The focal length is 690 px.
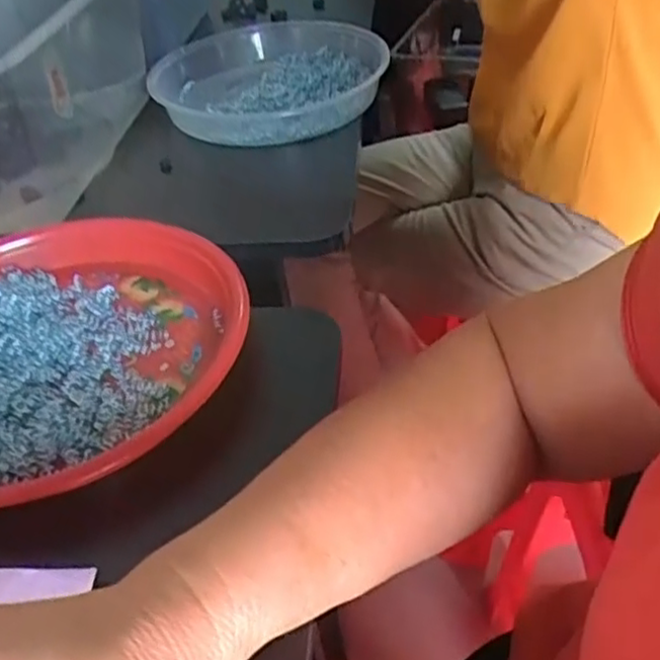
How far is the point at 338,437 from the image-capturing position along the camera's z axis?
293mm

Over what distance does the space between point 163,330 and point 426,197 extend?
513 millimetres

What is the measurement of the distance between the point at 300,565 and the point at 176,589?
0.046 m

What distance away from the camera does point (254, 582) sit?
0.229m

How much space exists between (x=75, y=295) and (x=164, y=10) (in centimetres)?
42.6

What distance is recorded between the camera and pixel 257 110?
2.083ft

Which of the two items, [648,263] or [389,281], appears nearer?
[648,263]

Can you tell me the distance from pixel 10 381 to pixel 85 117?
362mm

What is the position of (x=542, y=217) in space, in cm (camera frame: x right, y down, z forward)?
(22.6, -12.0, 73.7)

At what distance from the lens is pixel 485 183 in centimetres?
84.9

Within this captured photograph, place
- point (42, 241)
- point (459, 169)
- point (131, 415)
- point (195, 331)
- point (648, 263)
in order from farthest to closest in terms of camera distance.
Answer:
1. point (459, 169)
2. point (42, 241)
3. point (195, 331)
4. point (131, 415)
5. point (648, 263)

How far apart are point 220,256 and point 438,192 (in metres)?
0.477

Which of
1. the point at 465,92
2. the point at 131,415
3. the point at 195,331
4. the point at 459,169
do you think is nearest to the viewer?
the point at 131,415

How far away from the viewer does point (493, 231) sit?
0.755 metres

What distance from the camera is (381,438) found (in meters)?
0.292

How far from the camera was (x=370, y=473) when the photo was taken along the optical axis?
0.911 ft

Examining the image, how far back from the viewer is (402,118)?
1169 millimetres

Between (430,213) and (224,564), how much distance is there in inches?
25.49

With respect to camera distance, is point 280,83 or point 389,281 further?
point 389,281

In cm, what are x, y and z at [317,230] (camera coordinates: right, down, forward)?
(-1.3, -9.9, 68.9)

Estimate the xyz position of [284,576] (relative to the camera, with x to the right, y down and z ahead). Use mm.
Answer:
(-15, 85, 238)

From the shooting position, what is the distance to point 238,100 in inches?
26.30

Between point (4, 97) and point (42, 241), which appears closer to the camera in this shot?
point (42, 241)
